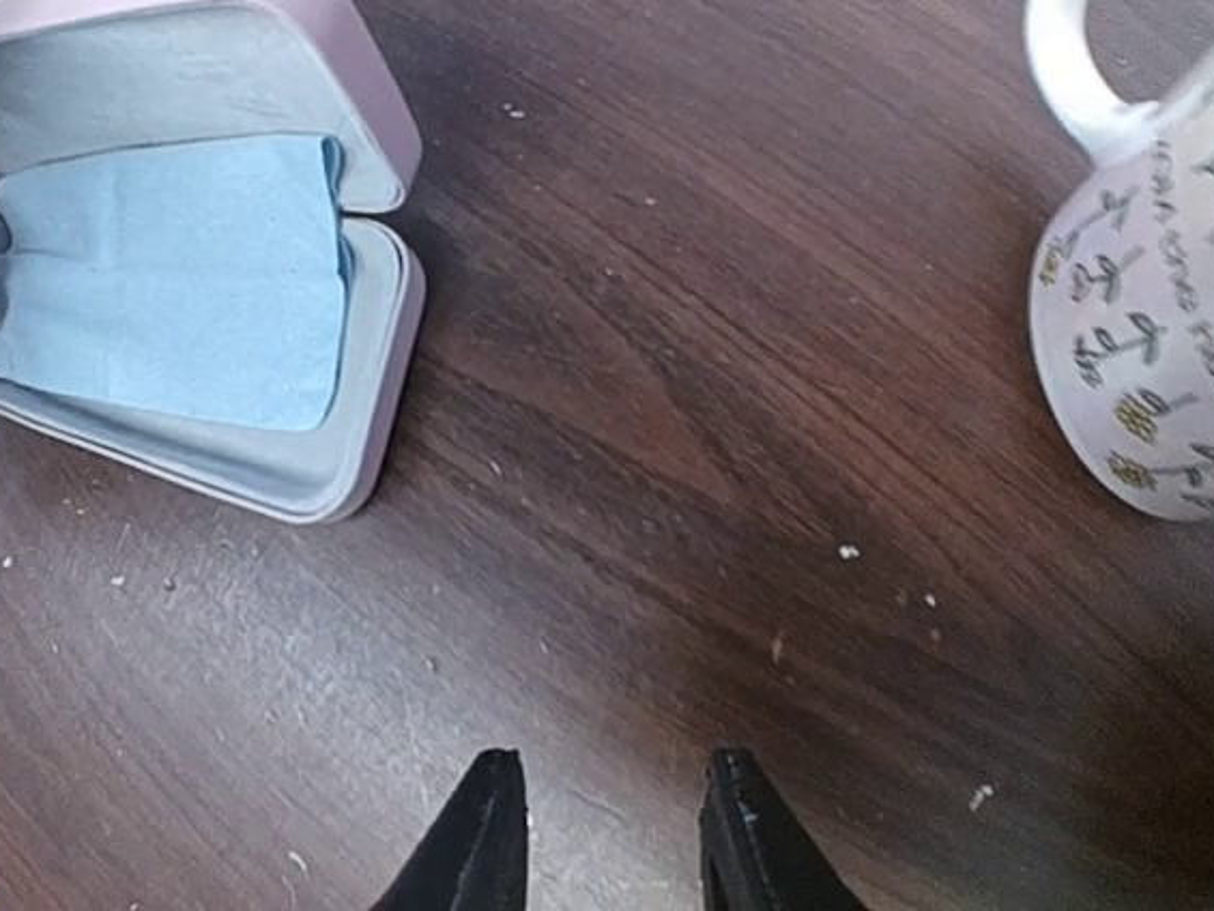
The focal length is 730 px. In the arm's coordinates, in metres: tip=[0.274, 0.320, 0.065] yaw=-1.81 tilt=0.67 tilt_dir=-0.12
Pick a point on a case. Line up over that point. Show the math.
Case: pixel (220, 41)
Where the gripper would land: (638, 712)
Offset right in the image ≈ -0.065 m
Offset up in the image ≈ 0.118 m
Image right, in the arm's axes = (cos(yaw), sin(yaw)) = (cos(-1.81), sin(-1.81)) = (-0.237, -0.972)
Image up, in the arm's axes = (-sin(yaw), cos(yaw)) = (0.972, -0.237)
Move = offset right * image right + offset up * image up = -0.065 * (-0.237, -0.972) + 0.118 * (0.972, -0.237) = (0.130, 0.035) m
Target = tip + move = (0.274, 0.320) + (0.130, 0.035) = (0.404, 0.355) m
Distance to move = sqrt(0.130^2 + 0.035^2) = 0.135 m
Lined up before moving (within 0.02 m)? 0.135 >= 0.02, so no
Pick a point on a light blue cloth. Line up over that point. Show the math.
Light blue cloth: pixel (168, 282)
Where the gripper would land: (638, 712)
Offset right in the image ≈ -0.117 m
Offset up in the image ≈ 0.100 m
Image right, in the arm's axes = (cos(yaw), sin(yaw)) = (cos(-1.81), sin(-1.81)) = (-0.237, -0.972)
Image up, in the arm's axes = (-sin(yaw), cos(yaw)) = (0.972, -0.237)
Move = offset right * image right + offset up * image up = -0.117 * (-0.237, -0.972) + 0.100 * (0.972, -0.237) = (0.125, 0.090) m
Target = tip + move = (0.274, 0.320) + (0.125, 0.090) = (0.399, 0.410) m
Distance to move = sqrt(0.125^2 + 0.090^2) = 0.154 m
Lined up before moving (within 0.02 m)? 0.154 >= 0.02, so no
